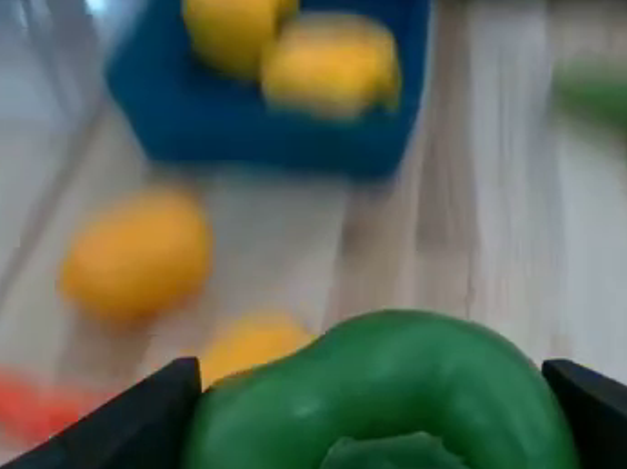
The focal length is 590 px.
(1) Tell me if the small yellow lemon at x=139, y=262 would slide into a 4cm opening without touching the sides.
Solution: no
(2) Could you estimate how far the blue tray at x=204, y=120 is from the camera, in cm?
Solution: 34.1cm
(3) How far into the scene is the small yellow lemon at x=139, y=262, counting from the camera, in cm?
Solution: 28.7cm
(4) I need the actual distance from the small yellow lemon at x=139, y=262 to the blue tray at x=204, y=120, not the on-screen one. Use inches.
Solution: 4.0in
